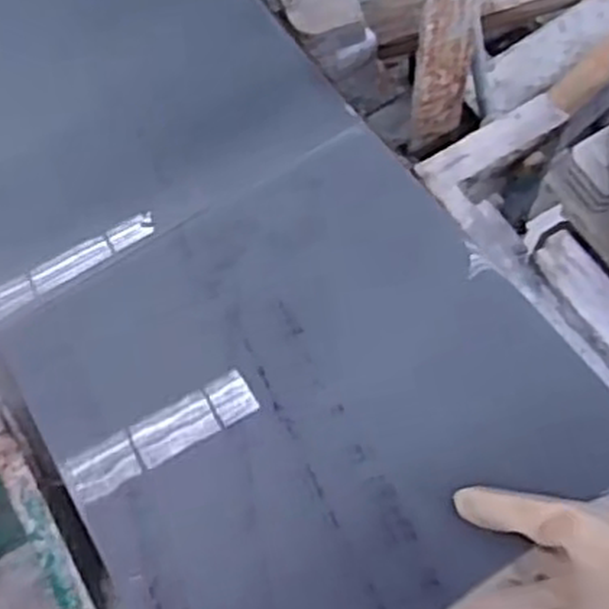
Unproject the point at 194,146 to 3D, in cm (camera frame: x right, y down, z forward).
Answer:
(-8.3, -11.9, 62.7)

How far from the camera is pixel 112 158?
631mm

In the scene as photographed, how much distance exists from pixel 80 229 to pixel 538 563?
0.38 meters

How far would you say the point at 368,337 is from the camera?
1.790 ft

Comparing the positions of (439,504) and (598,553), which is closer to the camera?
(598,553)

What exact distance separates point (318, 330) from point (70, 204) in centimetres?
21.4

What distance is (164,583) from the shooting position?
49.2 centimetres

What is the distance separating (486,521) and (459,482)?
0.090 feet

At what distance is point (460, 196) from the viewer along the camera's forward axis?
0.65m

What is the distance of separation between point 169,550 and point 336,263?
0.687 feet

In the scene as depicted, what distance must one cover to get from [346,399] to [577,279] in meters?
0.20

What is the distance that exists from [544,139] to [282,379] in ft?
1.01

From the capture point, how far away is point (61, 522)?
57.4 centimetres

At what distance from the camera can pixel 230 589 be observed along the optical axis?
48.8 cm

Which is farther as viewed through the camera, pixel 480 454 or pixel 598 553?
pixel 480 454

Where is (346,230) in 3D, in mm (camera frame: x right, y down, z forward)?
(28, -51, 580)

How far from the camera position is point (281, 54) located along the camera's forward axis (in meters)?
0.65

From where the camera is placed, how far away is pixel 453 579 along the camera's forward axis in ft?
1.58

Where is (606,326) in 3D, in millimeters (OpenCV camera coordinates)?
(207, 13, 595)

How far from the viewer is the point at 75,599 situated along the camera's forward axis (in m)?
0.56
